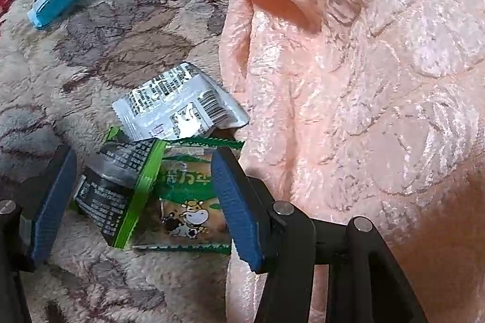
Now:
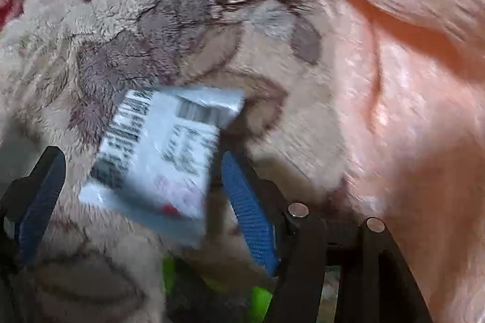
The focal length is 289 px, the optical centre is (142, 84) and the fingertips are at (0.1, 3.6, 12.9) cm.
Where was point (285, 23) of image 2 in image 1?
[206, 11]
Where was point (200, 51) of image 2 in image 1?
[147, 20]
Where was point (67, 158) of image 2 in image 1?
[47, 67]
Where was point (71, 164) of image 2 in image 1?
[49, 71]
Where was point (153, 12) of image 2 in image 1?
out of view
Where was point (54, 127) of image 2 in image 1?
[43, 49]
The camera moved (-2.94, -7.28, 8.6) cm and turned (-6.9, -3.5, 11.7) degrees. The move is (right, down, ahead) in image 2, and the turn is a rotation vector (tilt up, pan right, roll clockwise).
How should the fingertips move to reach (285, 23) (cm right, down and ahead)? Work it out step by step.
Match in image 1: (206, 11)
Lens distortion: too large to triangulate
Depth by eye ~ 15.4 cm
Right of the camera ~ 8.5 cm
Down from the camera ~ -3.7 cm
Offset = (right, down, depth) - fingertips = (8.5, -3.7, 15.4) - (0.1, 3.6, 12.9) = (8.4, -7.3, 2.5) cm
Is that point where the fingertips would close? no
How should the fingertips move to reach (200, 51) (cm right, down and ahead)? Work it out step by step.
Match in image 1: (147, 20)
Lens distortion: small
With the camera's turn undone = (147, 20) rotated by (6.9, 3.5, -11.7) degrees = (148, -19)
Disparity in y = -19 - 51 = -70 px
Pixels from centre = -19 - 84 = -103 px
Depth = (focal length * move down - pixels from centre * move ahead) / disparity = (289 * (-7.28) - (-103) * 8.6) / (-70) = (-2103.92 - (-885.8)) / (-70) = -1218.12 / (-70) = 17.4 cm
Right of the camera = (x - centre x) * depth / focal length = (200 - 142) * 17.4 / 289 = 3.5 cm
Down from the camera = (y - centre y) * depth / focal length = (51 - 84) * 17.4 / 289 = -2.0 cm
Offset = (right, down, depth) - fingertips = (3.5, -2.0, 17.4) - (0.1, 3.6, 12.9) = (3.4, -5.6, 4.5) cm
Is that point where the fingertips would close? no
